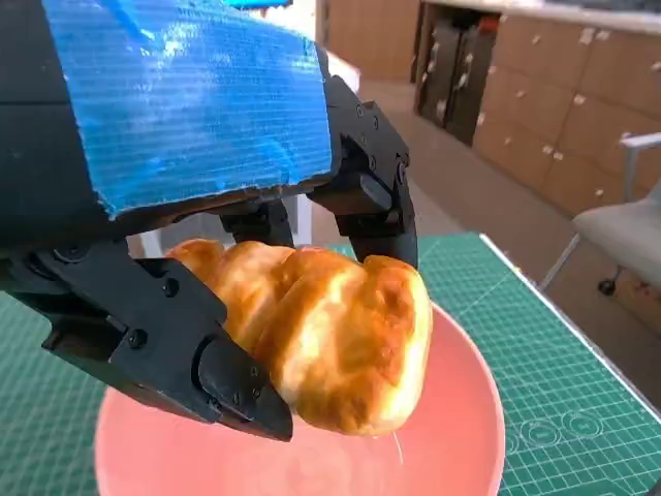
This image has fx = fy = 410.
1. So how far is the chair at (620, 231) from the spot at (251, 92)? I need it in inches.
approx. 49.2 in
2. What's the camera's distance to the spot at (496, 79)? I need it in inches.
approx. 91.0 in
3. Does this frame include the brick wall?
no
